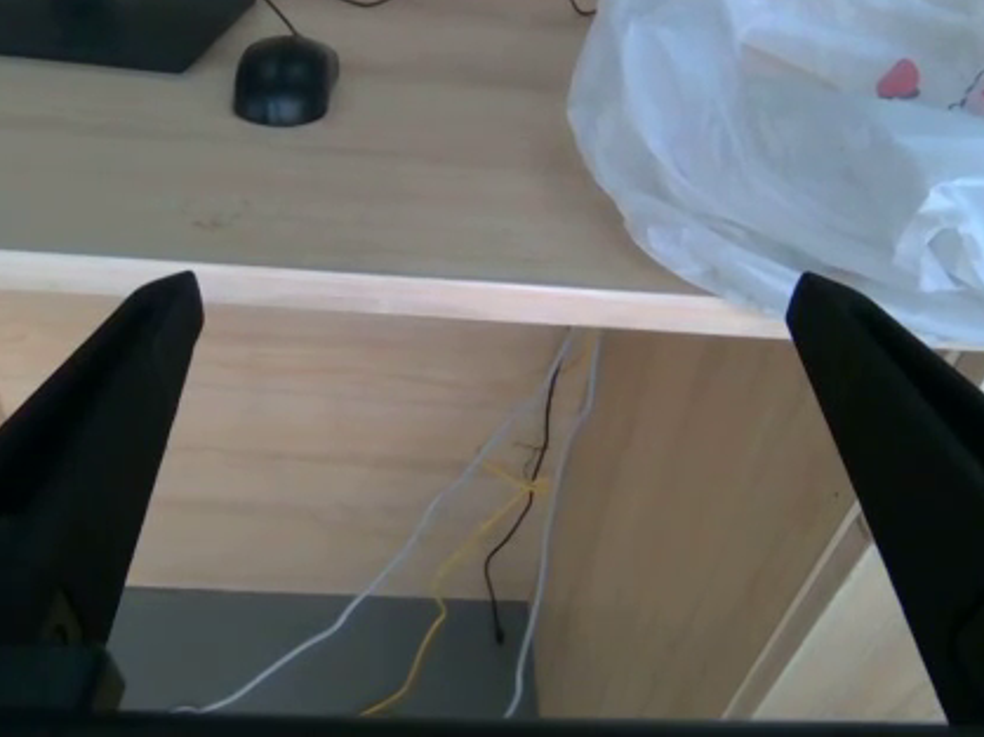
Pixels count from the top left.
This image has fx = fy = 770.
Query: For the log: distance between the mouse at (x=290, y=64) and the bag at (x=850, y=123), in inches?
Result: ~10.6 inches
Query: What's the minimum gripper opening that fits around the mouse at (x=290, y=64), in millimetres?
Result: Around 51 millimetres across.
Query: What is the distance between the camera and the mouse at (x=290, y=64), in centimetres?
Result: Somewhere near 39.8 centimetres.
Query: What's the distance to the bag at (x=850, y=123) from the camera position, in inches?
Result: Approximately 9.9 inches.
